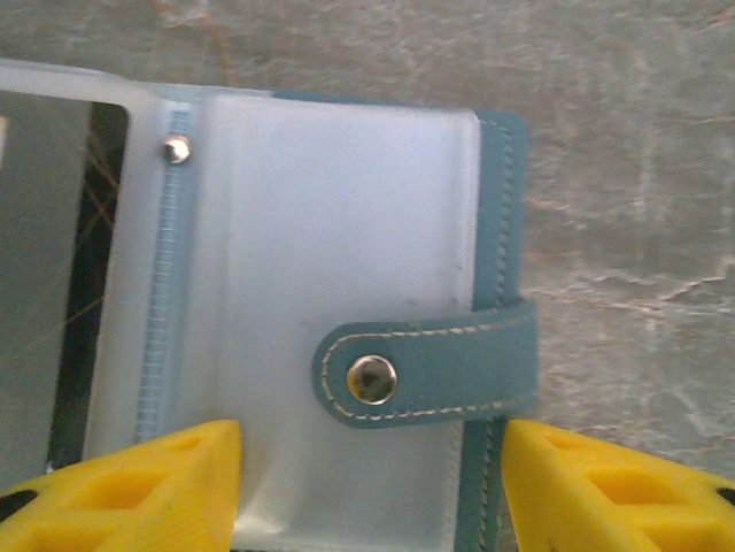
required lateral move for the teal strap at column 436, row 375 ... Right.
